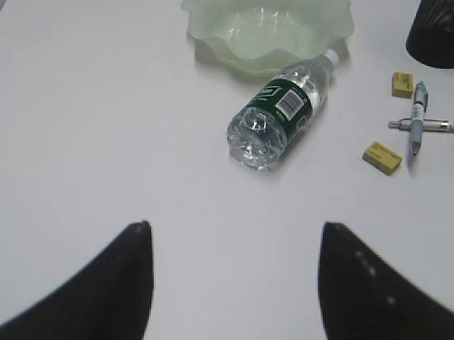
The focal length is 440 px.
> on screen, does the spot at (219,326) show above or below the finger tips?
In the photo, the spot at (219,326) is below the finger tips.
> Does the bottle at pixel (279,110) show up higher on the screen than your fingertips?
Yes.
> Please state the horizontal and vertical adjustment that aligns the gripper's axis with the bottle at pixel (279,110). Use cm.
Move the gripper 4.7 centimetres right and 5.4 centimetres down.
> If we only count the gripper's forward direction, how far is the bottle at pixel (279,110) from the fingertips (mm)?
302 millimetres or so.
